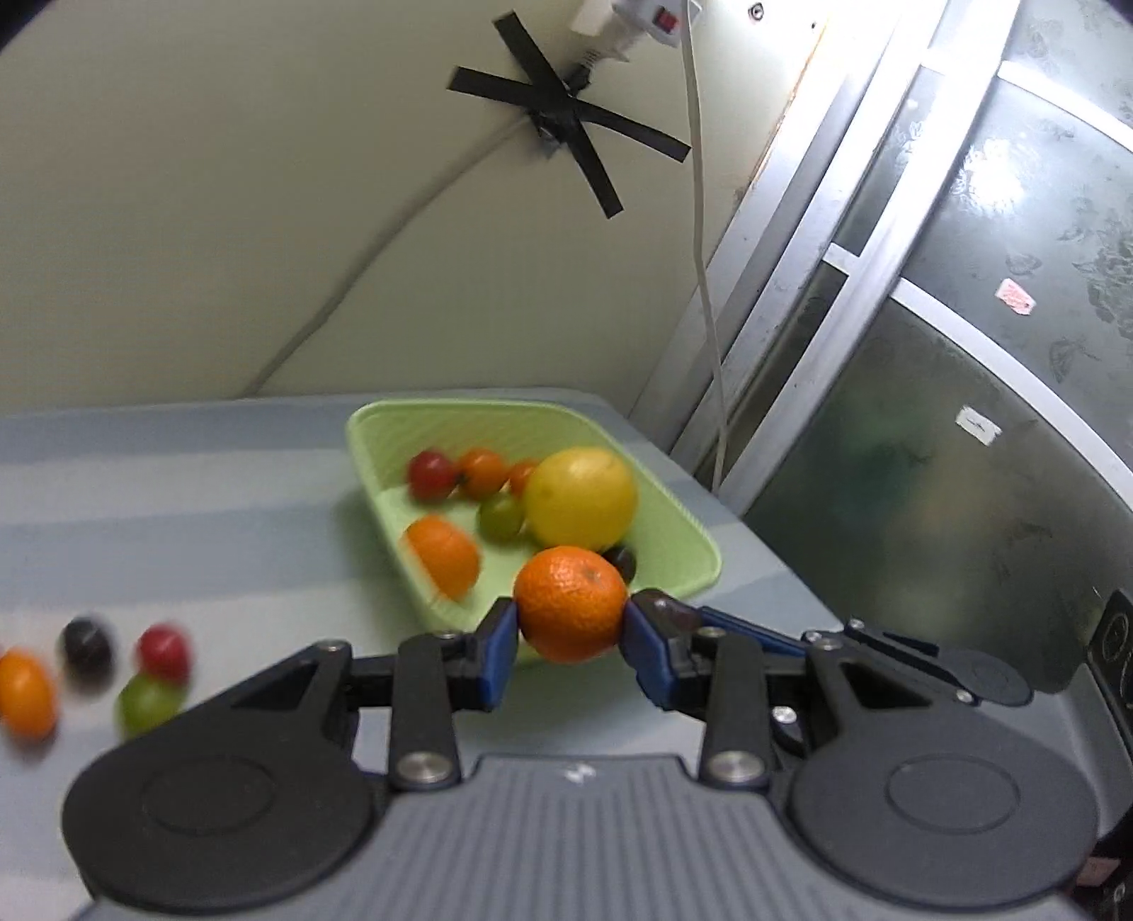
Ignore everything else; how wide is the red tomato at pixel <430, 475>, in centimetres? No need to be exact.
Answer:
Around 3 centimetres
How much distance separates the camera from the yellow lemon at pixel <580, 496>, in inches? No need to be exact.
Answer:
Around 11 inches
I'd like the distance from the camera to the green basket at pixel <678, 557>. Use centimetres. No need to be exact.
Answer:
Around 31 centimetres
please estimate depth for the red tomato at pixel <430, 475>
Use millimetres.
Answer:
Around 301 millimetres
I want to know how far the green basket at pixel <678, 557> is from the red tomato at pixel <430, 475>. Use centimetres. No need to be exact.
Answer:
Around 15 centimetres
